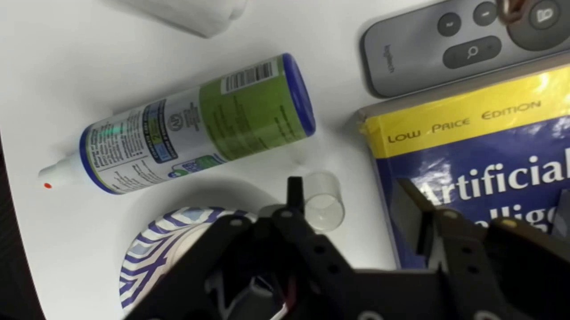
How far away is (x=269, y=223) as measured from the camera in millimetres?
125

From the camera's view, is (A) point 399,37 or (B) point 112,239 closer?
(A) point 399,37

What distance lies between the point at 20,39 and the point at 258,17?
171 mm

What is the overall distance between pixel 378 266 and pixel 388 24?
6.77 inches

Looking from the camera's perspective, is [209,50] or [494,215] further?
[209,50]

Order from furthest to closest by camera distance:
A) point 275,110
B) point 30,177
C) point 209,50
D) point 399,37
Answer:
point 30,177 > point 209,50 > point 399,37 > point 275,110

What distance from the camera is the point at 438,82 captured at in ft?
0.652

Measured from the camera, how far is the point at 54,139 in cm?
25.0

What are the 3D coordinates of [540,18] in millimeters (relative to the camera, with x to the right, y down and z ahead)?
(142, -80, 183)

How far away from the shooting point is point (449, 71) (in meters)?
0.196

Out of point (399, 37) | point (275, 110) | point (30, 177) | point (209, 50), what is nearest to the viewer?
point (275, 110)

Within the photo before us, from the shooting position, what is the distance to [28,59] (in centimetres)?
23.4

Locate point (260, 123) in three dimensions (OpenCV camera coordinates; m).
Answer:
(-0.014, -0.020, 0.174)

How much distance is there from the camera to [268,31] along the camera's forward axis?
0.210m

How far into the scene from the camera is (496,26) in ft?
0.612

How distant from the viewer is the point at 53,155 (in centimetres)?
25.4

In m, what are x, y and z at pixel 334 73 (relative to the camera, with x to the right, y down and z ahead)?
(0.031, -0.057, 0.212)

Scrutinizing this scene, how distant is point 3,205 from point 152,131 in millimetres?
1439

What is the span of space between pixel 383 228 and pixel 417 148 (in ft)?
0.282

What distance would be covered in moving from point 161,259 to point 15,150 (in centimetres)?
14.5

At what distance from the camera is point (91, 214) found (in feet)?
0.873

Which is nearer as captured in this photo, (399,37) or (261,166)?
(399,37)
